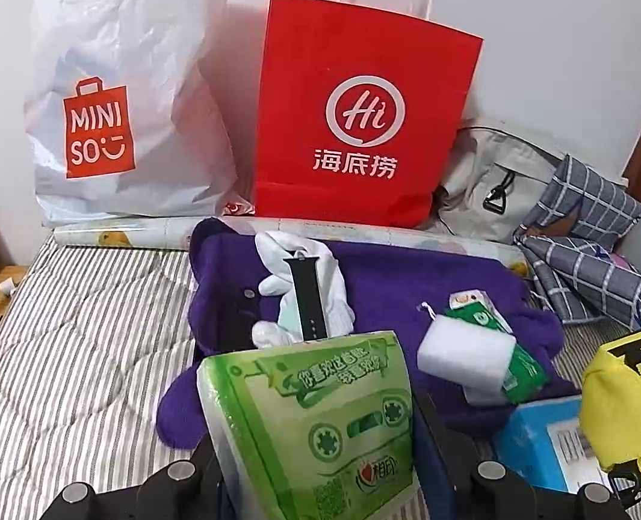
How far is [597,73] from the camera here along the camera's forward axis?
1.446 feet

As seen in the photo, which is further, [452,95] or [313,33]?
[452,95]

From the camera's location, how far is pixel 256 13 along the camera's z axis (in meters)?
0.389

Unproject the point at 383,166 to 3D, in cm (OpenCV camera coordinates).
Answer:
(7.2, -11.1, 42.4)

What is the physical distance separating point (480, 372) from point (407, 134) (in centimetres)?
26.8

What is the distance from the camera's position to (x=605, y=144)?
20.96 inches

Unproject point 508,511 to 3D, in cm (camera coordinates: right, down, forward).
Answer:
(3.7, 4.9, 5.4)

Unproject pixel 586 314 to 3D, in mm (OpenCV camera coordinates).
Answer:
(340, 60, 382)

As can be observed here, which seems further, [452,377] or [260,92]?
[260,92]

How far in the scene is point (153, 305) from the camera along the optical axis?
0.339 meters

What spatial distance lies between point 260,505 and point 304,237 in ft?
1.012

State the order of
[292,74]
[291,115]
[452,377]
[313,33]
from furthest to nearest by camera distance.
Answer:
[291,115]
[292,74]
[313,33]
[452,377]

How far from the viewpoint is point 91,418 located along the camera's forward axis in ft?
0.789

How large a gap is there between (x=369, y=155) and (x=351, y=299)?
0.168 metres

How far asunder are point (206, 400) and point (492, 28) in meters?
0.566

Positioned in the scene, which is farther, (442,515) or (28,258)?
(28,258)

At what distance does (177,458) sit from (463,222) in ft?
1.473

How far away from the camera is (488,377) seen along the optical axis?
27.6cm

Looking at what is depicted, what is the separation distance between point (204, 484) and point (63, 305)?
346mm

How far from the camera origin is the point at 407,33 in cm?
32.4

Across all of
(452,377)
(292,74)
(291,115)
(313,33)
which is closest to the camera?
(452,377)

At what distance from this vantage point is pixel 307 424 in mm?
80

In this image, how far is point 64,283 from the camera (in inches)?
13.32
